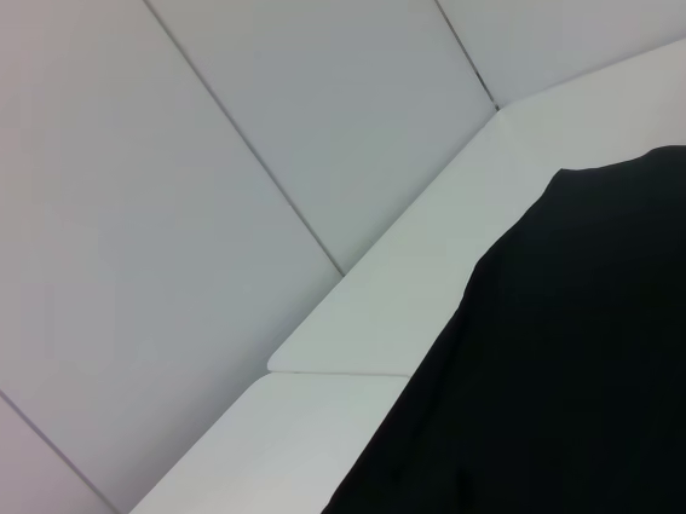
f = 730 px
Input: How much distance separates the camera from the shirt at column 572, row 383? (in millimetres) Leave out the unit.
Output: 496
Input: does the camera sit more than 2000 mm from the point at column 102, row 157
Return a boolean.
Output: False
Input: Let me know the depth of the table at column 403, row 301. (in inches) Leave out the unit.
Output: 30.5
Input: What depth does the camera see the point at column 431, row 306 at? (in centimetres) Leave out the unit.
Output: 72.5
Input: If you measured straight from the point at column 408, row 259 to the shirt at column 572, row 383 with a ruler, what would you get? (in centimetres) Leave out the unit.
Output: 38.7
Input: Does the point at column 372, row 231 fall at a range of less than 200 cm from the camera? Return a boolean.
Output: True
